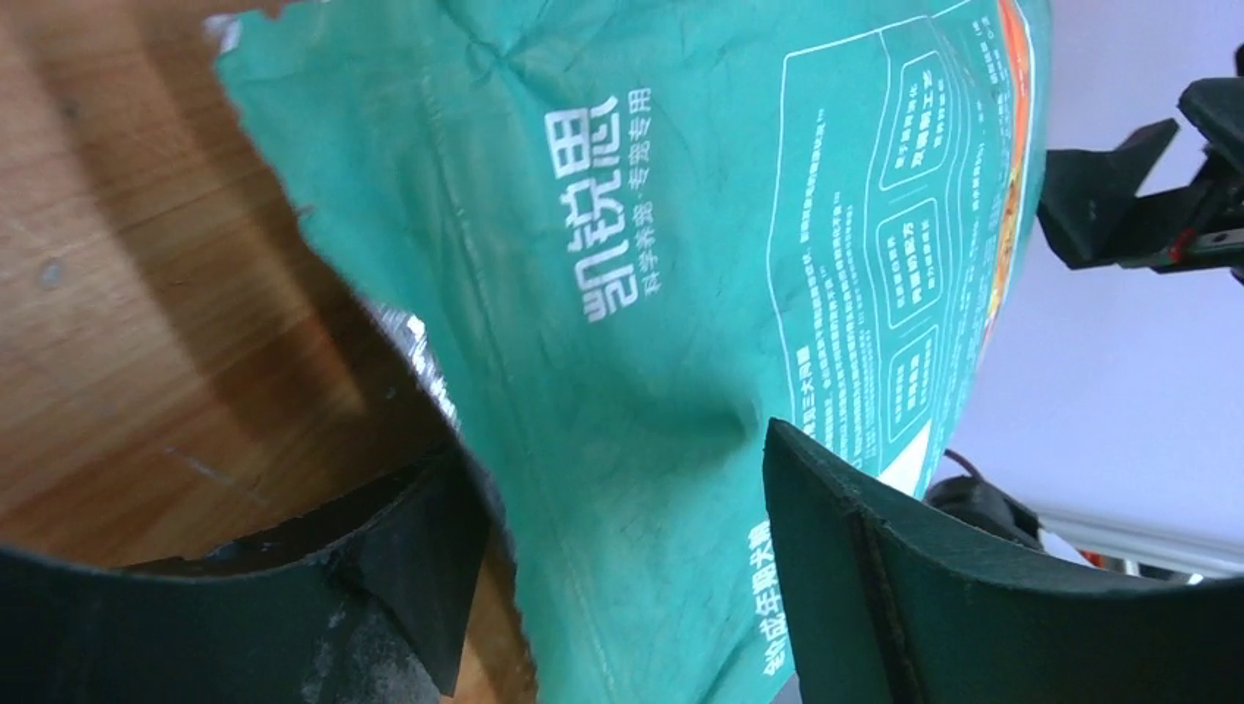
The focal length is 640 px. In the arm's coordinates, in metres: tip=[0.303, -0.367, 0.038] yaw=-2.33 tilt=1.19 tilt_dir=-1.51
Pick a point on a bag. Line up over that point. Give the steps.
Bag: at (684, 201)
Spot straight below the gripper: (627, 431)
Error right in the image ≈ -0.006 m, ignoring height (the point only appears right of the landing spot because of the viewpoint)
Error up in the image ≈ 0.052 m
Image right, in the arm's axes = (cos(yaw), sin(yaw)) = (cos(-2.33), sin(-2.33)) = (-0.688, -0.725)
Image up, in the arm's axes = (-sin(yaw), cos(yaw)) = (0.725, -0.688)
Move = error right * image right + error up * image up = -0.006 * (-0.688, -0.725) + 0.052 * (0.725, -0.688) = (0.042, -0.031) m
Target = tip + move = (0.303, -0.367) + (0.042, -0.031) = (0.345, -0.398) m
Length of the move = sqrt(0.042^2 + (-0.031)^2) = 0.052 m
Lined up before the move (within 0.02 m)? 0.052 >= 0.02, so no
